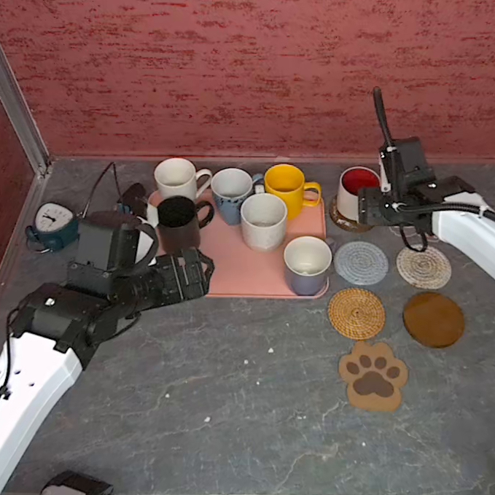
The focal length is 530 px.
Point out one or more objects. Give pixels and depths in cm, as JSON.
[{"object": "brown paw print coaster", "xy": [374, 377], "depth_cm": 90.8}, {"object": "woven rattan coaster", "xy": [356, 313], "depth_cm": 98.6}, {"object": "large round wooden coaster", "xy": [433, 319], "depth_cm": 98.9}, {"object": "white speckled blue mug", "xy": [230, 184], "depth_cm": 108.1}, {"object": "white mug", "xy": [175, 176], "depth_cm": 110.6}]
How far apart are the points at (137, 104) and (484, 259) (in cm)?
80.8
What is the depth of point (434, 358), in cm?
93.7
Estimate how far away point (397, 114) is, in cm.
116.2
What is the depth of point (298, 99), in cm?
113.3
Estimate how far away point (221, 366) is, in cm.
92.7
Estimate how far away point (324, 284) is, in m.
1.004
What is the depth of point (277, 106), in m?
1.146
